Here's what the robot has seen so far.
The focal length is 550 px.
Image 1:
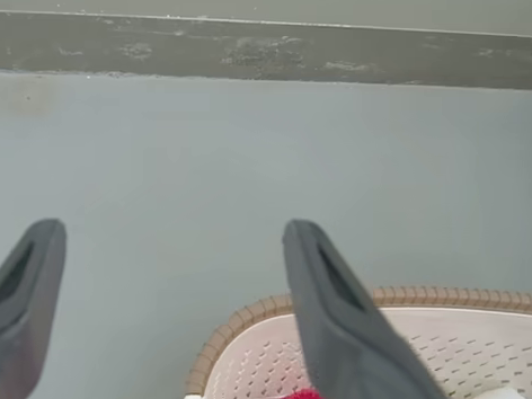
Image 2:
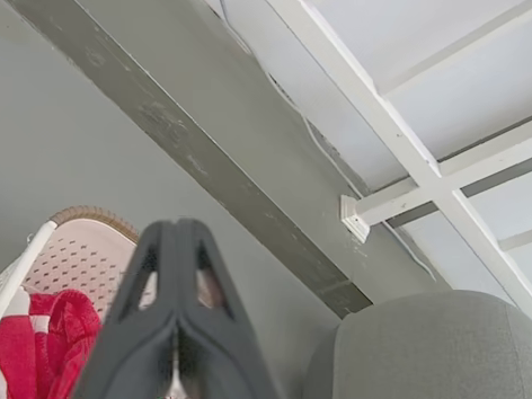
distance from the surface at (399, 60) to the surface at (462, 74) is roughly 10.8 cm
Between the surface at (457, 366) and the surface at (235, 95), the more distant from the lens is the surface at (235, 95).
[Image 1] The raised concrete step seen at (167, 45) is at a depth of 51.9 cm.
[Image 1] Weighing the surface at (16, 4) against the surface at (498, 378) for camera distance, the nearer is the surface at (498, 378).
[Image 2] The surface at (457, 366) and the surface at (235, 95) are 49.5 cm apart.
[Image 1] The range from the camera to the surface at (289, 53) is 55.3 cm.
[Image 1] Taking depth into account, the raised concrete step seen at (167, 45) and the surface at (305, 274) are 46.6 cm apart.
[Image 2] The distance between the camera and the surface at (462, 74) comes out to 101.6 cm.
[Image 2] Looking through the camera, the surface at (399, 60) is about 100.7 cm away.
